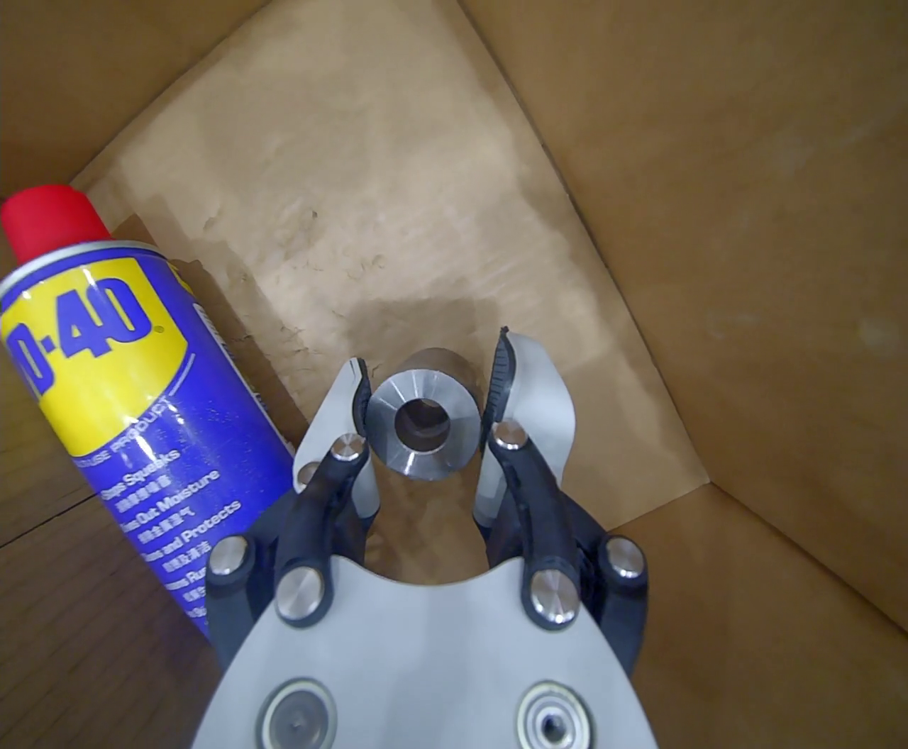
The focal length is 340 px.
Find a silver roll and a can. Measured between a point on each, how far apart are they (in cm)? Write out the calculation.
Silver roll: pixel (430, 433), depth ≈ 10.8 cm
Can: pixel (124, 362), depth ≈ 10.4 cm
Offset across the image ≈ 10.0 cm
Depth offset = 10.8 - 10.4 = 0.4 cm
Straight-line distance = √(offset across the image² + depth offset²) = √(10.0² + 0.4²) = 10.0 cm
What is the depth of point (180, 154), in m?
0.148
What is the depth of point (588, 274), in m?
0.145
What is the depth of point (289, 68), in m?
0.139
